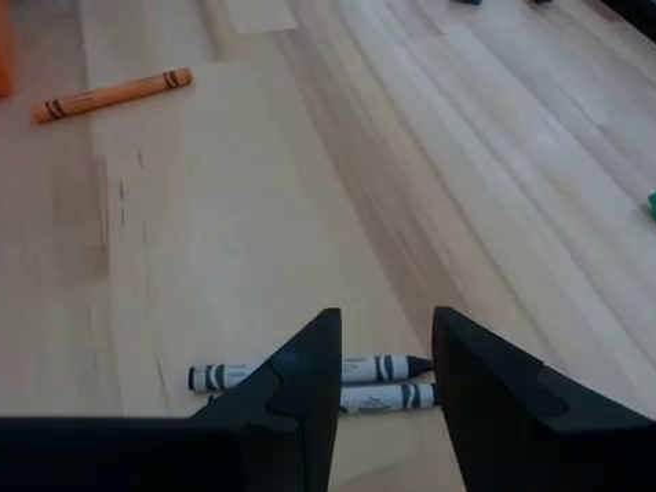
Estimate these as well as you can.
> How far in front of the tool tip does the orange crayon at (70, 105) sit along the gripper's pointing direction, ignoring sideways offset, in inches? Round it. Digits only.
6
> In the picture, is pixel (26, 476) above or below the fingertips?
Below.
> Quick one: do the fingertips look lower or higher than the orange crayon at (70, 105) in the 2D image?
Lower.
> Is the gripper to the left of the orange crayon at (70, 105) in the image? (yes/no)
No.
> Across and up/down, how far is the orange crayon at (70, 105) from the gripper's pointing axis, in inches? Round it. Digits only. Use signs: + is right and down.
[-6, -2]
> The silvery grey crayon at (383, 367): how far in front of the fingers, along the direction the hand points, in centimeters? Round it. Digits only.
4
